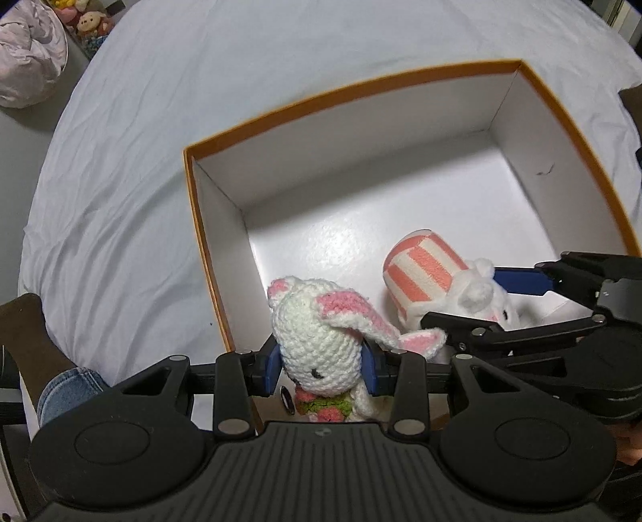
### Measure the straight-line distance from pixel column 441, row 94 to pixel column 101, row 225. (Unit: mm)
424

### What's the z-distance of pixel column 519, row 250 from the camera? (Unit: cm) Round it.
25

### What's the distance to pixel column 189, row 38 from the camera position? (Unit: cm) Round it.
42

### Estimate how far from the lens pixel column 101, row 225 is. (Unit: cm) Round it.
31

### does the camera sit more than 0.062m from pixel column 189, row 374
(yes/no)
yes

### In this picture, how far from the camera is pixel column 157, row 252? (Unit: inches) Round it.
11

